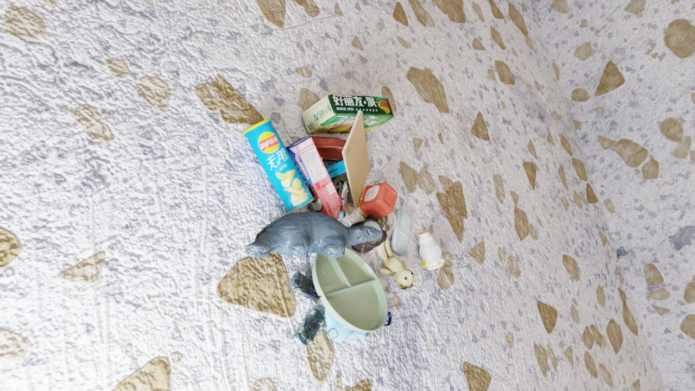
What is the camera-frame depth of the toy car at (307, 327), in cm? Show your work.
Edges: (323, 306), (300, 342)
True size across the line of sight: about 9.1 cm
Apparent size = sqrt((323 - 300)^2 + (342 - 306)^2) = 43 px
Focal length: about 500 px
Depth = focal length * true size / apparent size = 500 * 9.1 / 43 = 105.8 cm
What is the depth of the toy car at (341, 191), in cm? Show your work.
Edges: (332, 178), (343, 206)
True size across the line of sight: about 7.6 cm
Apparent size = sqrt((343 - 332)^2 + (206 - 178)^2) = 30 px
Depth = focal length * true size / apparent size = 500 * 7.6 / 30 = 126.7 cm
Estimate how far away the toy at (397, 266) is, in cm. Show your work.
Edges: (378, 246), (407, 288)
True size across the line of sight: about 13.6 cm
Apparent size = sqrt((407 - 378)^2 + (288 - 246)^2) = 51 px
Depth = focal length * true size / apparent size = 500 * 13.6 / 51 = 133.3 cm
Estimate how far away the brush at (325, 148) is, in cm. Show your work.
Edges: (310, 136), (344, 140)
True size across the line of sight: about 8.8 cm
Apparent size = sqrt((344 - 310)^2 + (140 - 136)^2) = 34 px
Depth = focal length * true size / apparent size = 500 * 8.8 / 34 = 129.4 cm
